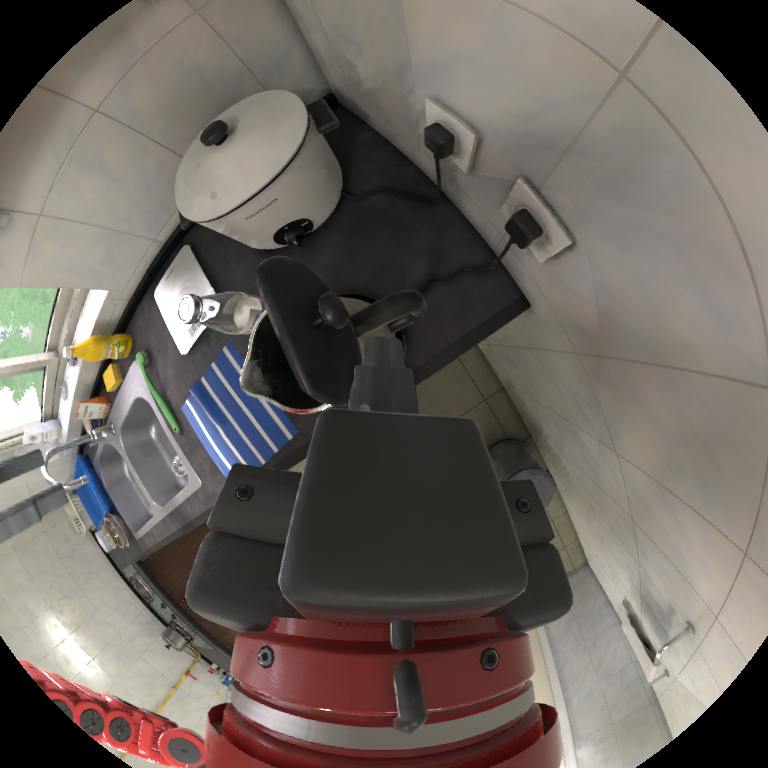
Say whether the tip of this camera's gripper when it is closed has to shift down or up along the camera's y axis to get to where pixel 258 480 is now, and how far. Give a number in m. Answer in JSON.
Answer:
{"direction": "down", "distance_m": 0.044}

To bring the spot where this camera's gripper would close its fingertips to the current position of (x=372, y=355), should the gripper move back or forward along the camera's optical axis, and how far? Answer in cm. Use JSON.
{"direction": "back", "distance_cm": 2.8}

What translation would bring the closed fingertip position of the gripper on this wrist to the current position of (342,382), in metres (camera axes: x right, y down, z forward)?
(-0.026, 0.020, 0.009)

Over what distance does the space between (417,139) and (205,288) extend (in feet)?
1.618

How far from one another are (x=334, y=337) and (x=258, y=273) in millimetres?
67

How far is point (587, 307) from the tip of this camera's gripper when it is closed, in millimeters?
262

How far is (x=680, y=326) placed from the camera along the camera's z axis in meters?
0.123

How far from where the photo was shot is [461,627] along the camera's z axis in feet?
0.097

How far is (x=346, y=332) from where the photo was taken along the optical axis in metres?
0.209

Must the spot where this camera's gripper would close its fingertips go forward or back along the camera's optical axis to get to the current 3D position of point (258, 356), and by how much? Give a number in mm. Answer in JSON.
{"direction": "forward", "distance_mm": 121}

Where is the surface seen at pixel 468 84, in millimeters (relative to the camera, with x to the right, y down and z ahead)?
(78, -275, 137)

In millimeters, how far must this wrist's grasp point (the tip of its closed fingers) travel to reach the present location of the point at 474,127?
268

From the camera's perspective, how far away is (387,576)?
2.6cm

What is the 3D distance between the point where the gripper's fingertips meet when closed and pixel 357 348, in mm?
58

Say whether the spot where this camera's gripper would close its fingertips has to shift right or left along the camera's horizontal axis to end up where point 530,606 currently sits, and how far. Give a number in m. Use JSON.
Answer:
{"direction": "right", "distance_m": 0.029}

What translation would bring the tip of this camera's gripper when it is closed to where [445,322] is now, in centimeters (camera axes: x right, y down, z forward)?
(10.1, -7.9, 26.9)

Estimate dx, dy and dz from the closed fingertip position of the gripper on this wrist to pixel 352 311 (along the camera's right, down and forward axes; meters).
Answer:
(-0.032, -0.055, 0.115)

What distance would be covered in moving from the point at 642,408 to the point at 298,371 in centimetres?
37.1

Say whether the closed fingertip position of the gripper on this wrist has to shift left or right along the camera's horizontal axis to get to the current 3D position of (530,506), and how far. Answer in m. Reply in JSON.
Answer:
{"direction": "right", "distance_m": 0.038}

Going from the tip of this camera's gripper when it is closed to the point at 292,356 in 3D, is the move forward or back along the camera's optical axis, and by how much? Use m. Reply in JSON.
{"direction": "back", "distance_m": 0.020}
